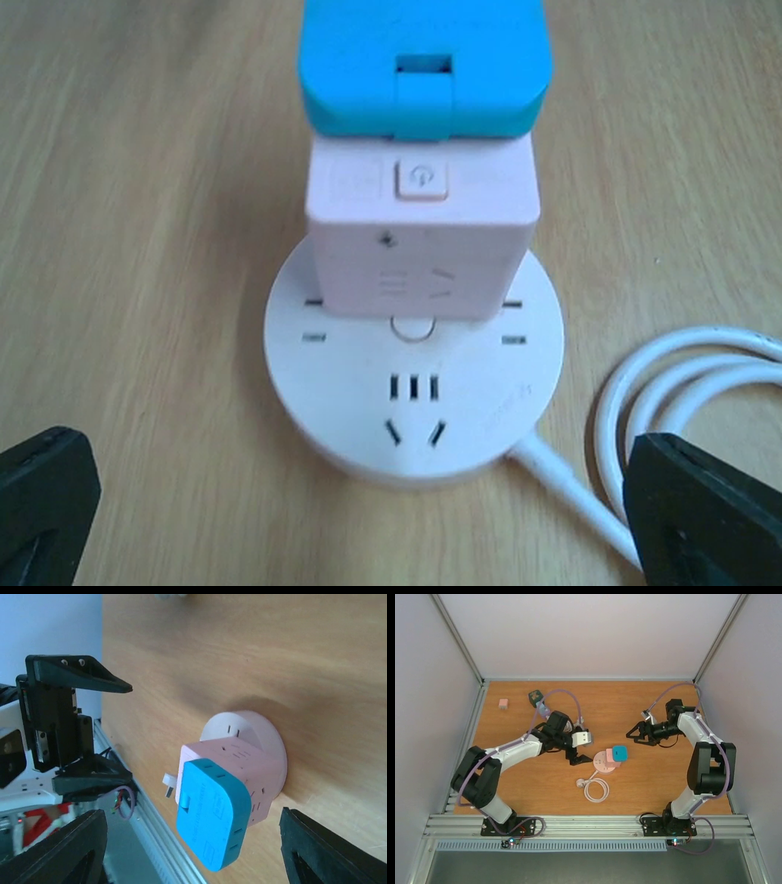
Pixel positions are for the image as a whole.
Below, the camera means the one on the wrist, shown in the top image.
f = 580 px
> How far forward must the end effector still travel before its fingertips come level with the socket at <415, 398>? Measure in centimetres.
approximately 7.3 cm
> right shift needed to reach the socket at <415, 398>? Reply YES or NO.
YES
